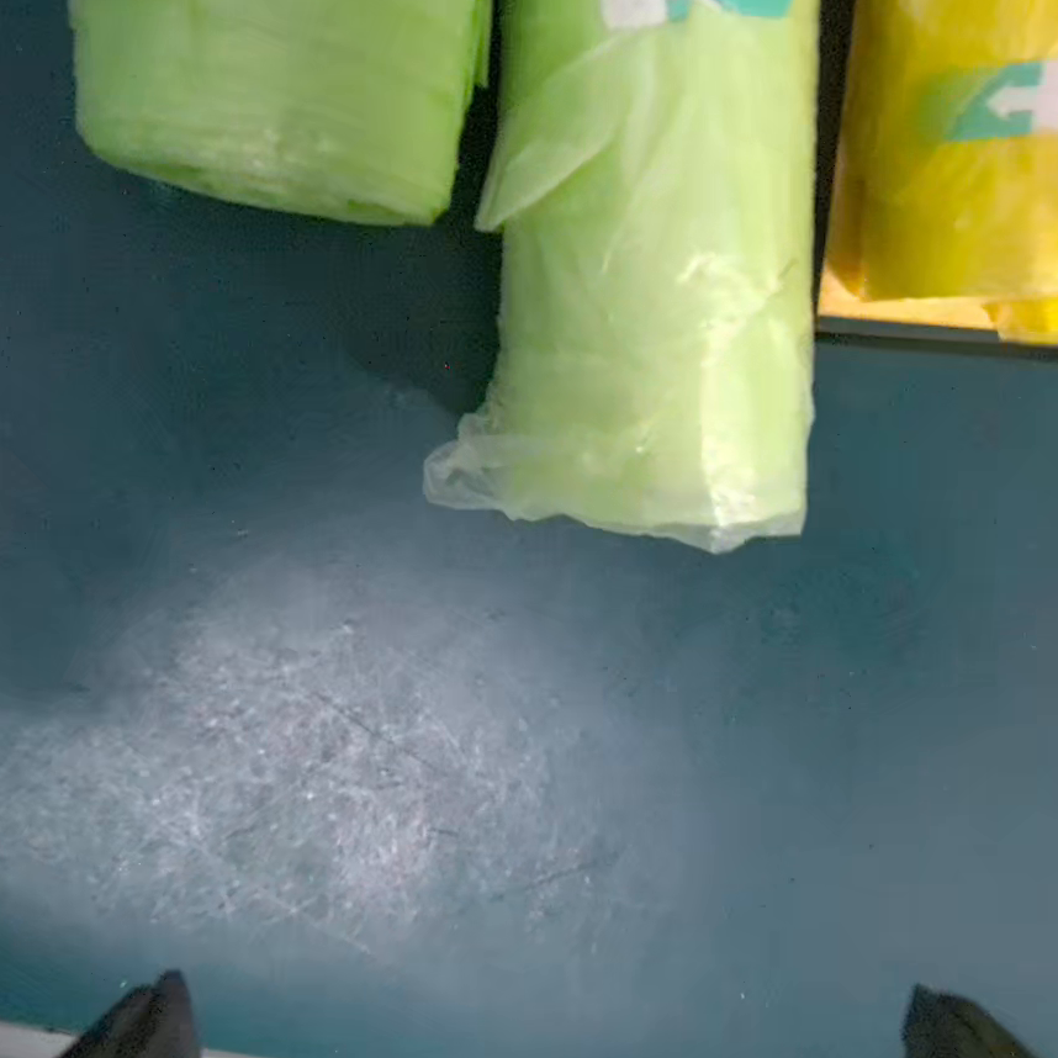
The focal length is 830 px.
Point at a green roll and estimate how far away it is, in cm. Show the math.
Pixel: (641, 426)
Edge pixels: (488, 185), (813, 207)
Span in pixels = sqrt((813 - 488)^2 + (207 - 185)^2) = 326 px
True span ≈ 5.0 cm
Depth = focal length * true span / span in pixels = 830 * 5.0 / 326 = 12.7 cm
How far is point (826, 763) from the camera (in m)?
0.229
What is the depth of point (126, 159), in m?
0.109
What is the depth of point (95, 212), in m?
0.135
